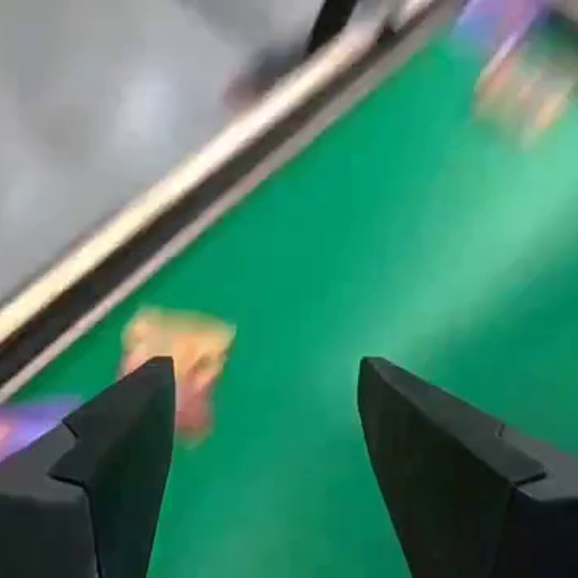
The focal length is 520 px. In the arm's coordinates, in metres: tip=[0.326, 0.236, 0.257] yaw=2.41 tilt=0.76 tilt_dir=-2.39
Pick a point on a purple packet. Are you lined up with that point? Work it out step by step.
Purple packet: pixel (7, 427)
Spot straight below the gripper: (211, 478)
Offset right in the image ≈ -0.135 m
Offset up in the image ≈ 0.029 m
Image right, in the arm's axes = (cos(yaw), sin(yaw)) = (cos(2.41), sin(2.41)) = (-0.744, 0.668)
Image up, in the arm's axes = (-sin(yaw), cos(yaw)) = (-0.668, -0.744)
Move = offset right × image right + offset up × image up = -0.135 × (-0.744, 0.668) + 0.029 × (-0.668, -0.744) = (0.081, -0.112) m
Target = tip + move = (0.326, 0.236) + (0.081, -0.112) = (0.407, 0.124) m
Distance to move = √(0.081² + (-0.112)²) = 0.138 m
Lined up (within 0.02 m)? 0.138 ≥ 0.02, so no
